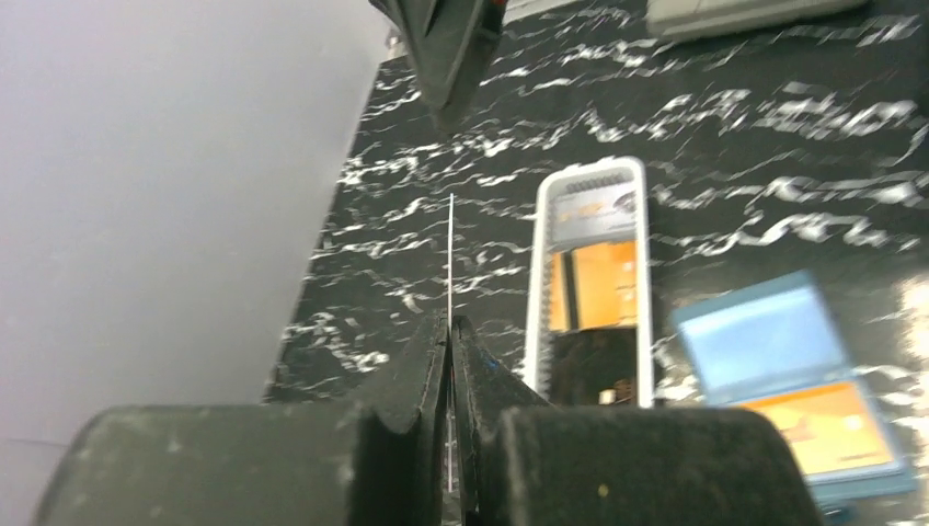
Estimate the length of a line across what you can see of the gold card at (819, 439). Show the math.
Actual size ≈ 5.6 cm
Edge pixels: (809, 389), (826, 472)
Apparent size = sqrt((826 - 809)^2 + (472 - 389)^2) = 85 px
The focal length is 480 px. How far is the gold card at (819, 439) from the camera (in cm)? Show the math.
Depth = focal length * actual size / apparent size = 480 * 5.6 / 85 = 31.6 cm
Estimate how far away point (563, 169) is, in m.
0.554
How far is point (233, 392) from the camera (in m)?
0.629
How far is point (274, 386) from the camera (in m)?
0.661
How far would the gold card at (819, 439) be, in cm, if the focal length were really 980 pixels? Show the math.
Depth = focal length * actual size / apparent size = 980 * 5.6 / 85 = 64.6 cm
